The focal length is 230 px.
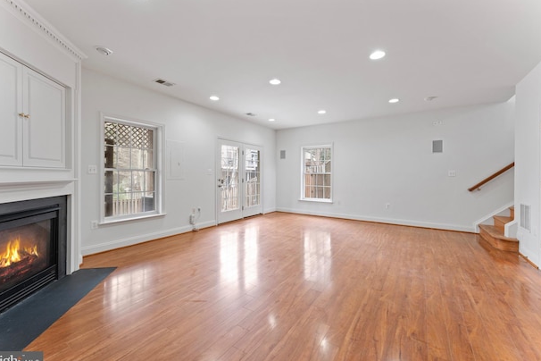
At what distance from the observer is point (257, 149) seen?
6664mm

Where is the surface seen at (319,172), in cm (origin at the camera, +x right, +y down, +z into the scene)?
(143, -22, 682)

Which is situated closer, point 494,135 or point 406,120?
point 494,135

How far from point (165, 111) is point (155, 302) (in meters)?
3.33

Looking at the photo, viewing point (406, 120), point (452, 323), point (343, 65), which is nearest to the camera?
point (452, 323)

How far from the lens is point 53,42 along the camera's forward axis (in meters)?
2.38

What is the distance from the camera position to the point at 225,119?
5568 millimetres

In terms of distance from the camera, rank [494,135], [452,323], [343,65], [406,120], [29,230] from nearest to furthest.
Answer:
1. [452,323]
2. [29,230]
3. [343,65]
4. [494,135]
5. [406,120]

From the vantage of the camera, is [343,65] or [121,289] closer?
[121,289]

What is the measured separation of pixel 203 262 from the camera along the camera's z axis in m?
3.11

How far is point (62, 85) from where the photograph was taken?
2.57m

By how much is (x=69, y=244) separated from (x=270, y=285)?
7.94 ft

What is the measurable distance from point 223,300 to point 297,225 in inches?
136

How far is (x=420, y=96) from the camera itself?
4332mm

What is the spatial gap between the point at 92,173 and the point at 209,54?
2.40 m

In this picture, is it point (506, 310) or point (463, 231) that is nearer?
point (506, 310)

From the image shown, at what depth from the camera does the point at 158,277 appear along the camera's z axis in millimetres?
2637

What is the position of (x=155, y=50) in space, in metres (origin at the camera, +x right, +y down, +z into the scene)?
(-1.36, -1.54, 2.72)

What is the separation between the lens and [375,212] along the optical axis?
588 centimetres

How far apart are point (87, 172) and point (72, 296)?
177cm

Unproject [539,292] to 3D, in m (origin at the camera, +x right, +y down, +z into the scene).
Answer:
(2.71, 1.13, 2.37)

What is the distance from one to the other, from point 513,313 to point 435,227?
352 cm

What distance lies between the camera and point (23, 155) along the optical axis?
2058 mm
